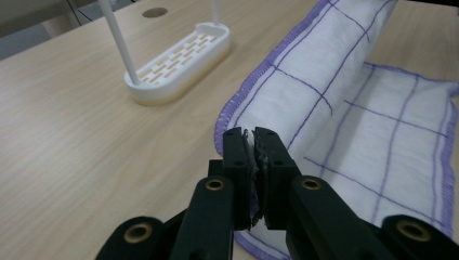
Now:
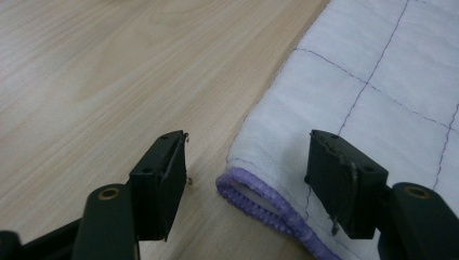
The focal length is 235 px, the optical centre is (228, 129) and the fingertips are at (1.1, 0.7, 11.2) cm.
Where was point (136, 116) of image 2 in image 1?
[180, 196]
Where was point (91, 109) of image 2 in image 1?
[148, 192]
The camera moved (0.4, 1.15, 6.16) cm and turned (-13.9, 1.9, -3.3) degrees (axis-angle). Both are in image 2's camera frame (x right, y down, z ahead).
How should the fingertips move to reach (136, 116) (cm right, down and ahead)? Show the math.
Match in image 1: (180, 196)
Lens distortion: small
Without the rotation = (180, 196) rotated by (13.9, -1.9, 3.3) degrees = (172, 135)
Disparity in x = 172 - 136 = 36 px
Pixels from centre = 172 - 228 = -56 px
Depth = (focal length · move right - pixels from centre · move ahead) / disparity = (235 · 0.4 - (-56) · 6.16) / 36 = (94 - (-344.96)) / 36 = 438.96 / 36 = 12.2 cm
Right of the camera = (x - centre x) · depth / focal length = (136 - 228) · 12.2 / 235 = -4.8 cm
Down from the camera = (y - centre y) · depth / focal length = (116 - 129) · 12.2 / 235 = -0.7 cm
Offset = (right, down, depth) - fingertips = (-4.8, -0.7, 12.2) - (1.1, 0.7, 11.2) = (-5.9, -1.4, 1.0) cm
If I closed now, would that point be between the fingertips? no
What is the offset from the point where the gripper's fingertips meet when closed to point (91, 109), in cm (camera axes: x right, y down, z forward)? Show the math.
Match in image 1: (148, 192)
Lens distortion: small
Without the rotation = (148, 192) rotated by (13.9, -1.9, 3.3) degrees = (140, 129)
Disparity in x = 140 - 91 = 49 px
Pixels from centre = 140 - 228 = -88 px
Depth = (focal length · move right - pixels from centre · move ahead) / disparity = (235 · 0.4 - (-88) · 6.16) / 49 = (94 - (-542.08)) / 49 = 636.08 / 49 = 13.0 cm
Right of the camera = (x - centre x) · depth / focal length = (91 - 228) · 13.0 / 235 = -7.6 cm
Down from the camera = (y - centre y) · depth / focal length = (109 - 129) · 13.0 / 235 = -1.1 cm
Offset = (right, down, depth) - fingertips = (-7.6, -1.1, 13.0) - (1.1, 0.7, 11.2) = (-8.7, -1.8, 1.8) cm
If I closed now, would that point be between the fingertips? no
